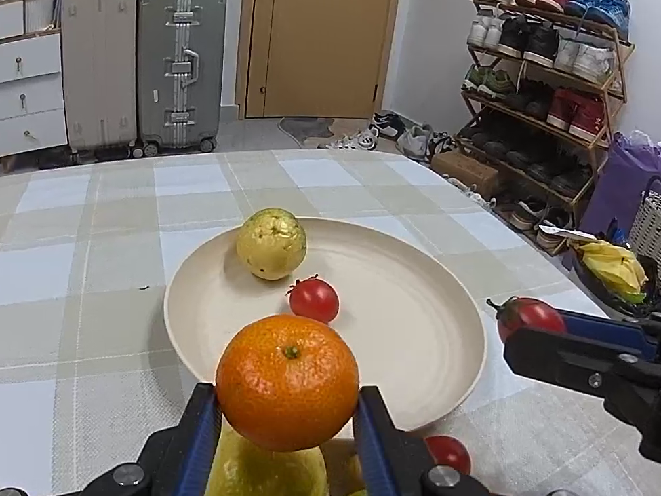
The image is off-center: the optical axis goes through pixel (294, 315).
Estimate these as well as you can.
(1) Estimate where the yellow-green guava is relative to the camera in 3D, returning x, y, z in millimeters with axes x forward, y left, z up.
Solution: [270, 9, 28]
